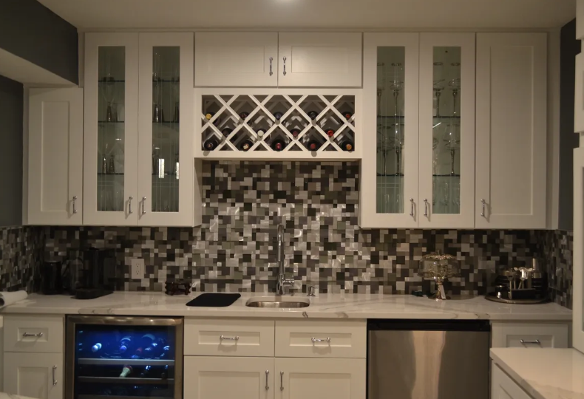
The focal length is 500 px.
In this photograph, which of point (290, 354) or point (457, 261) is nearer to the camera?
point (290, 354)

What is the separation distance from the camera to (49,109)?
2930 mm

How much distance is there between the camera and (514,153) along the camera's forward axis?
272 centimetres

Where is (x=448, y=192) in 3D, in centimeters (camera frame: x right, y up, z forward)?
(87, 4, 275)

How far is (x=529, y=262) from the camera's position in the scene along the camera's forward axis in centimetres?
297

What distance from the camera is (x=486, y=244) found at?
300 cm

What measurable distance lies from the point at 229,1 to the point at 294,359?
71.3 inches

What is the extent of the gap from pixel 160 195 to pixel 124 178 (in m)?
0.22

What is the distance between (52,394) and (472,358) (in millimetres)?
2180

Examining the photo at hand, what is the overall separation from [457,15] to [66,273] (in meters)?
2.64

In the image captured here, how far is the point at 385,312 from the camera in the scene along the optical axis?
2.52 metres

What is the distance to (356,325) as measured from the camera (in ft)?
8.31

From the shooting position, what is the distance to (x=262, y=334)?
8.39 feet

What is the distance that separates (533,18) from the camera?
8.57 ft

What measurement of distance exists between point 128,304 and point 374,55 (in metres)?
1.90

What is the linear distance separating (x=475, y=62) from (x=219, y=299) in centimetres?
194

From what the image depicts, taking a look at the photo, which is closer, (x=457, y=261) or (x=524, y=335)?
(x=524, y=335)

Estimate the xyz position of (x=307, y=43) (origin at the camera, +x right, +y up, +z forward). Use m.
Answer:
(0.08, 0.86, 2.79)

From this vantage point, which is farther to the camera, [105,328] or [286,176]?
[286,176]

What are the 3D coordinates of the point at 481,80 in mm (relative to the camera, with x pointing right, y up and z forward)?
(1047, 659, 2739)

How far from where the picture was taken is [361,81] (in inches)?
109
